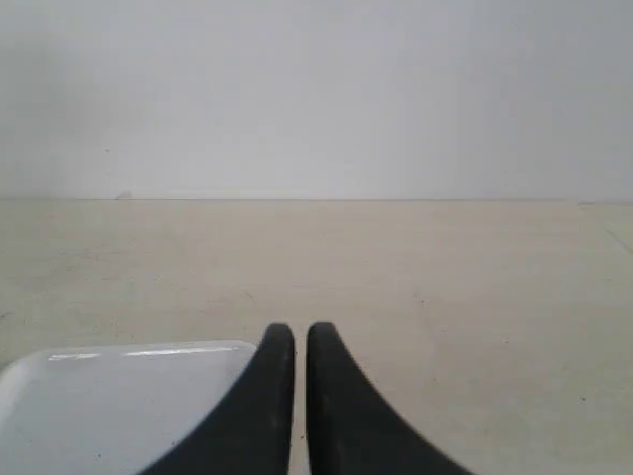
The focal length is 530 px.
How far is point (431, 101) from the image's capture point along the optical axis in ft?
2.03

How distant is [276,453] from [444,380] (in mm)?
348

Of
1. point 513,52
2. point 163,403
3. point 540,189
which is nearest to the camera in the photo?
point 163,403

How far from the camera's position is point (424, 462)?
6.9 cm

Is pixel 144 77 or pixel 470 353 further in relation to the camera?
pixel 144 77

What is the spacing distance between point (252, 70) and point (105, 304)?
29.9cm

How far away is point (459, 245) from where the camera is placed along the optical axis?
575mm

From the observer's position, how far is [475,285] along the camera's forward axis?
0.51m

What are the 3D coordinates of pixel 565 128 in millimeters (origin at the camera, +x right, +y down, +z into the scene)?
(294, -130, 637)

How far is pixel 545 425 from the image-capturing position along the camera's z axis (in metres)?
0.36

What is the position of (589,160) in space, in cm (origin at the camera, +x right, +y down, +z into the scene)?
(33.2, -9.4, 65.8)

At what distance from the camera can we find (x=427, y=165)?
65.8cm

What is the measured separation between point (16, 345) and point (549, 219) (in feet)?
1.84

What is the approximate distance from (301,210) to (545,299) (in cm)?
29.2

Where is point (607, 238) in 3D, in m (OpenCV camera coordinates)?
(0.317, 0.001, 0.593)

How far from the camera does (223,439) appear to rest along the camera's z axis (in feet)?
0.24

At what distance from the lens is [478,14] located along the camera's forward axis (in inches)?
22.42

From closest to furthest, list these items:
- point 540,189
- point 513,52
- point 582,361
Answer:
point 582,361 → point 513,52 → point 540,189

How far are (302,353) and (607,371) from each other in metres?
0.38

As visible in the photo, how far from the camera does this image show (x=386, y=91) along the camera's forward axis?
0.61 metres

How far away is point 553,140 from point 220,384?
1.607 ft

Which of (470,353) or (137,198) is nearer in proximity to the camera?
(470,353)

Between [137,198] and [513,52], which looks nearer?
[513,52]
